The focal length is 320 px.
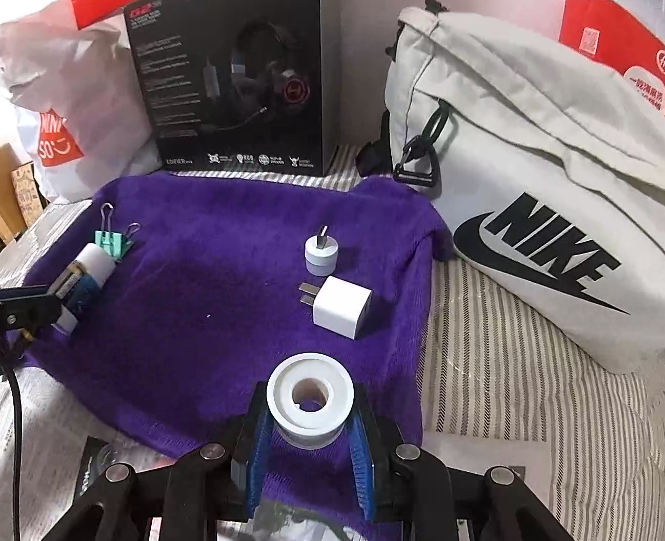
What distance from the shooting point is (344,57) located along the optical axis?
1.014 ft

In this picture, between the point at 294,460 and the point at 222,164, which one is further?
the point at 222,164

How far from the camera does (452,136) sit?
7.44 inches

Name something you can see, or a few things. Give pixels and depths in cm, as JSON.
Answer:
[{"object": "white tape roll", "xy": [309, 400], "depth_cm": 10.7}]

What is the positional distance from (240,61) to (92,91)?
169mm

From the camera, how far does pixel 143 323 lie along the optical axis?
200mm

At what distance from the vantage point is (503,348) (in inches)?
7.80

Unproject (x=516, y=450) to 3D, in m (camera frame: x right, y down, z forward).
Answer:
(0.113, 0.102, 0.142)

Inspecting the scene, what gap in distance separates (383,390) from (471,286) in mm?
128

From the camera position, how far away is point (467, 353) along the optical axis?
0.196 meters

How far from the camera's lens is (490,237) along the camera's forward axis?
0.204m

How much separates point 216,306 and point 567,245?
9.55 inches

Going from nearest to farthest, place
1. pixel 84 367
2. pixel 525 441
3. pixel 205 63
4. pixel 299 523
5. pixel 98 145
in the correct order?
pixel 299 523, pixel 525 441, pixel 84 367, pixel 205 63, pixel 98 145

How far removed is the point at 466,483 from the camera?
62 mm

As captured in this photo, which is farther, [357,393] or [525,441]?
[525,441]

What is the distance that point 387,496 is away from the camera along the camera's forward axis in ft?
0.188

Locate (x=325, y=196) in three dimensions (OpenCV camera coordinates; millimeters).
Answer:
(-5, -60, 248)

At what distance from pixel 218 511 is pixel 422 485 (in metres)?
0.048
